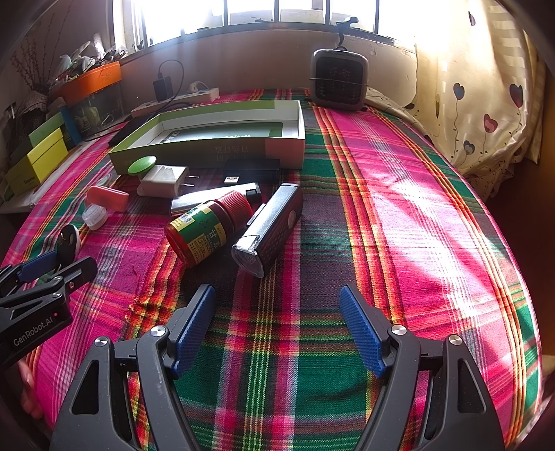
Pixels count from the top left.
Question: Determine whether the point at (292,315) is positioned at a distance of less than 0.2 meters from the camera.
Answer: Yes.

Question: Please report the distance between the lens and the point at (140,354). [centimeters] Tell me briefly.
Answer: Measured from the camera, the point at (140,354) is 5.6 centimeters away.

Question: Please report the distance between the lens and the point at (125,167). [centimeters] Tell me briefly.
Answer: Seen from the camera, the point at (125,167) lies at a depth of 21.0 centimeters.

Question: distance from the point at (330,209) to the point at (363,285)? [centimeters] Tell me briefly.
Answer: Measured in 3D, the distance from the point at (330,209) to the point at (363,285) is 7.1 centimeters.

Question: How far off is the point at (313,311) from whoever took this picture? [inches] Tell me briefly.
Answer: The point at (313,311) sits 4.5 inches from the camera.

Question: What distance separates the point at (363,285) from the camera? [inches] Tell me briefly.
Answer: The depth of the point at (363,285) is 4.9 inches.

